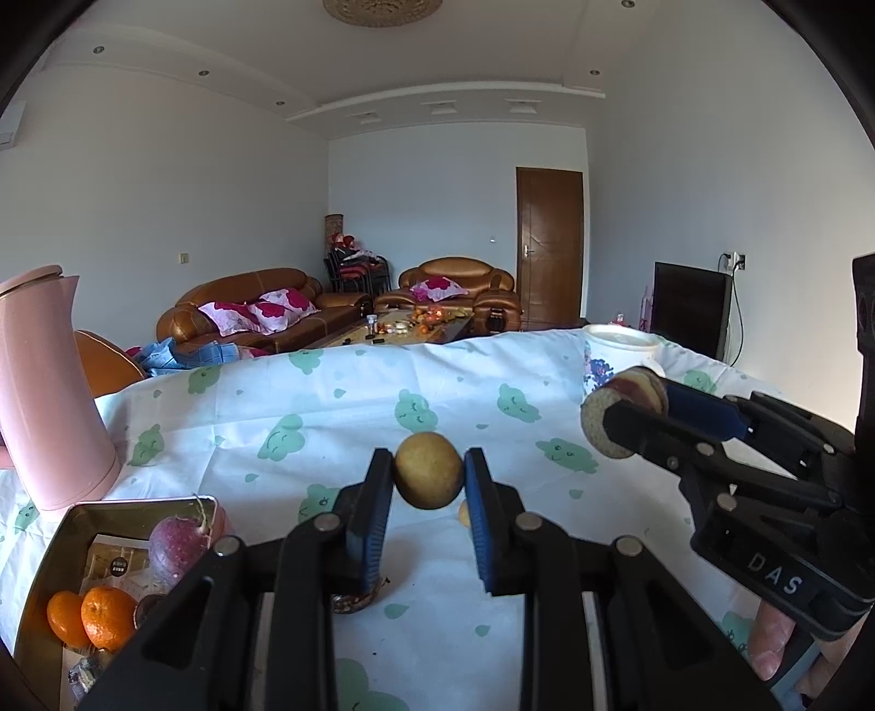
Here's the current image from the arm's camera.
### Before I do anything, I need to know how wide the small round tan fruit at <426, 460> is. Use cm.
2.2 cm

### What is the depth value of the white cloth?
A) 57.0 cm B) 31.7 cm C) 17.7 cm
B)

### What's the z-distance of the purple fruit at <178, 541> from the camera?
A) 1.3 cm B) 12.8 cm C) 2.8 cm D) 6.0 cm
B)

